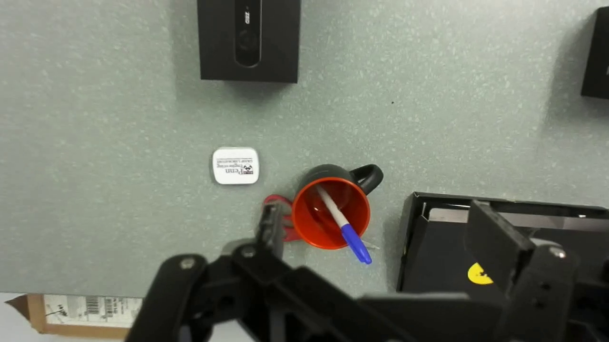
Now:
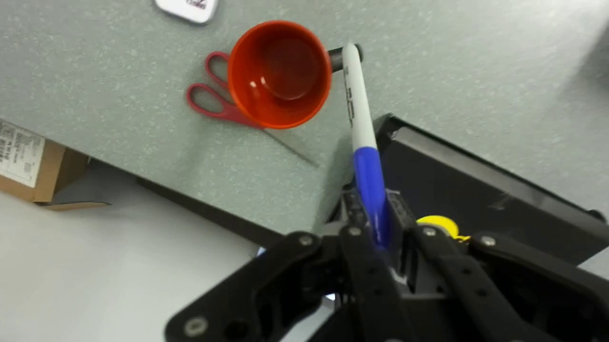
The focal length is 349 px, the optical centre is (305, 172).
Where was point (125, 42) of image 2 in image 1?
[201, 212]
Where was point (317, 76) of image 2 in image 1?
[351, 189]
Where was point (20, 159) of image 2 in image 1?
[126, 309]
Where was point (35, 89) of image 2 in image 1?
[144, 267]
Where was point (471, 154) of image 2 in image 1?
[491, 201]
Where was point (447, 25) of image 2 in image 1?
[433, 118]
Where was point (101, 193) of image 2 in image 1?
hidden
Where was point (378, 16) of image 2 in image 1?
[379, 131]
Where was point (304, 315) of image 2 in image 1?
on the gripper
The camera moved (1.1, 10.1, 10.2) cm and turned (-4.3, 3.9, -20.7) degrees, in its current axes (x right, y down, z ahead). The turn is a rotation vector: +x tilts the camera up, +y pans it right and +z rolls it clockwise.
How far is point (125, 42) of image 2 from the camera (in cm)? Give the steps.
Match in image 1: (201, 212)
Lens distortion: small
Without the rotation = (201, 212) rotated by (4.3, -3.9, 20.7) degrees = (172, 142)
Disparity in y = 142 − 42 = 100 px
Pixels from centre = 142 − 172 = -30 px
Depth = (focal length × move down − pixels from centre × move ahead) / disparity = (349 × 10.1 − (-30) × 10.2) / 100 = (3524.9 − (-306)) / 100 = 3830.9 / 100 = 38.3 cm
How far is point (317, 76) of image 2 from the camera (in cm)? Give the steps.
Match in image 1: (351, 189)
Lens distortion: small
Without the rotation = (351, 189) rotated by (4.3, -3.9, 20.7) degrees = (323, 174)
Disparity in y = 174 − 76 = 98 px
Pixels from centre = 174 − 172 = 2 px
Depth = (focal length × move down − pixels from centre × move ahead) / disparity = (349 × 10.1 − 2 × 10.2) / 98 = (3524.9 − 20.4) / 98 = 3504.5 / 98 = 35.8 cm
